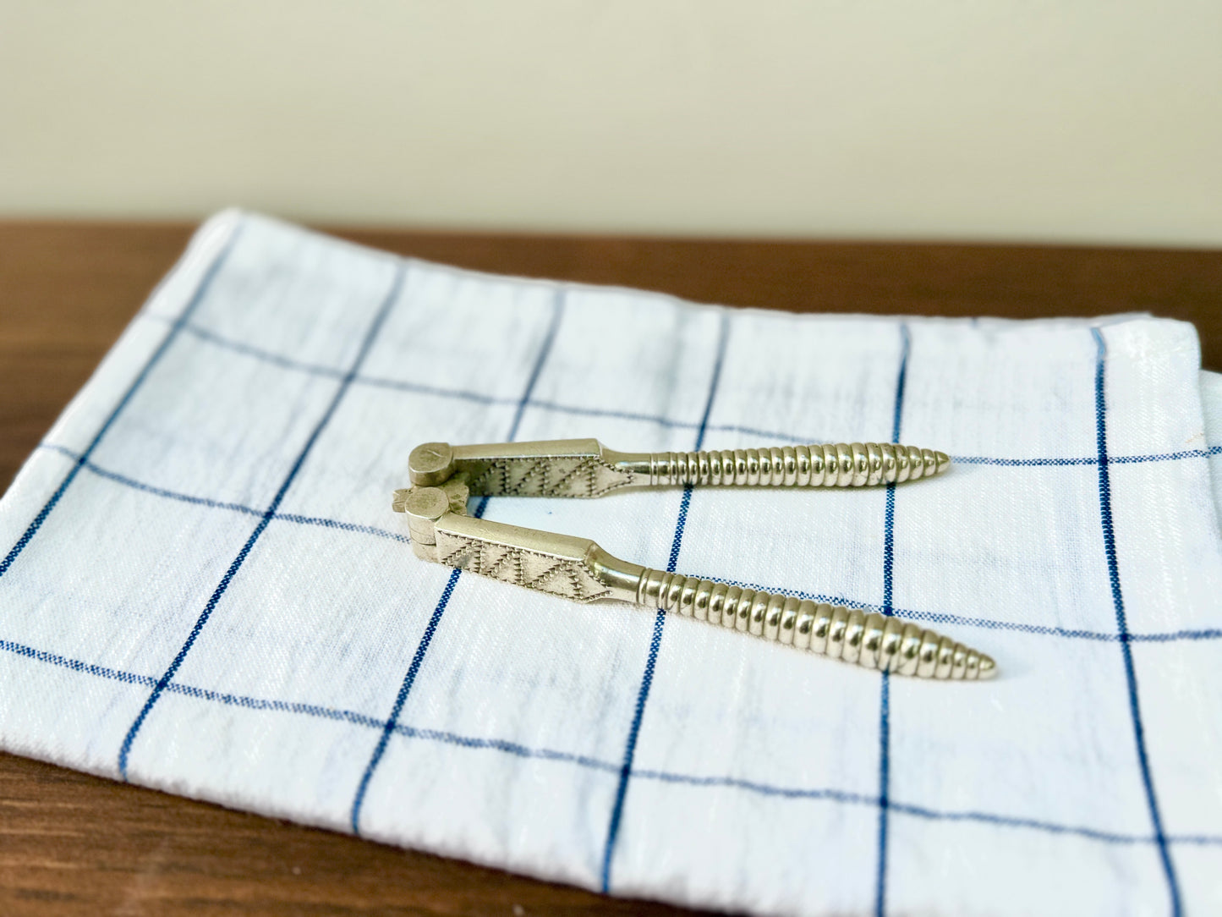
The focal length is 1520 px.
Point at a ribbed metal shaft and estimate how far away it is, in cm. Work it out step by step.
Pixel: (818, 626)
Edges: (639, 584), (994, 670)
Size in pixels = sqrt((994 - 639)**2 + (670 - 584)**2) = 365 px
Physical size ~ 7.7 cm
Distance from the camera = focal length * physical size / size in pixels = 1520 * 7.7 / 365 = 32.1 cm
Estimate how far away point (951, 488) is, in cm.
35.7
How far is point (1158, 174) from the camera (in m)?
0.435
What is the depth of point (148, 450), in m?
0.382
